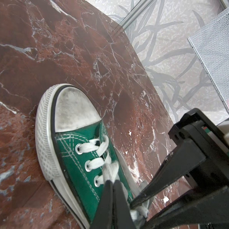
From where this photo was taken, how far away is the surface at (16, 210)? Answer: I'd say 0.103 m.
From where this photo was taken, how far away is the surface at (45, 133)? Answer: I'd say 0.119 m.
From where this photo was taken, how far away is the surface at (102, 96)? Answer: I'd say 0.261 m.
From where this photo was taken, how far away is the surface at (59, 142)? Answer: I'd say 0.118 m.
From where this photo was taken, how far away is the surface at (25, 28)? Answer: I'd say 0.184 m.
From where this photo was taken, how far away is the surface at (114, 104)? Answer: I'd say 0.285 m.
